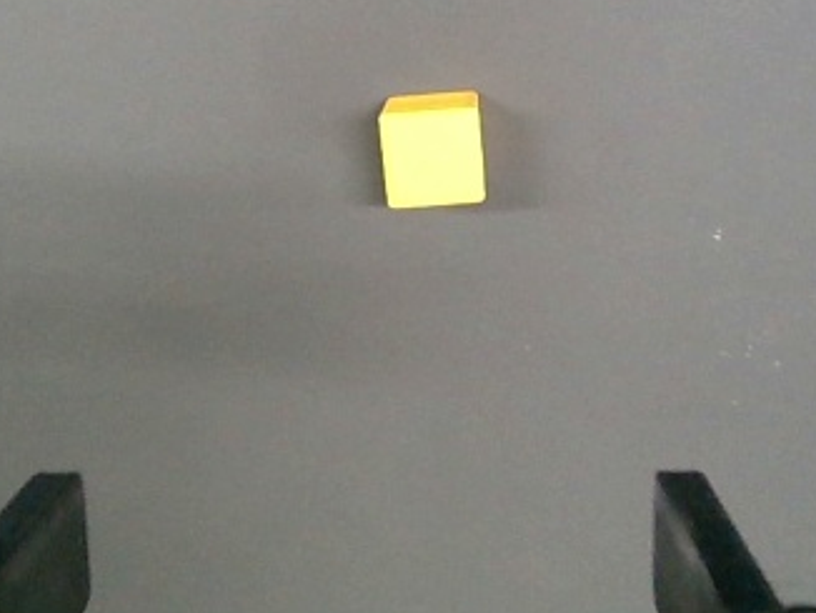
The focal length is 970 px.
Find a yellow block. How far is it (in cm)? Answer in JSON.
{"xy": [434, 153], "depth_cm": 49.0}
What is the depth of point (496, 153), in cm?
54.2
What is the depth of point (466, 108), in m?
0.488
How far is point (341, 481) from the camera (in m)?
0.595
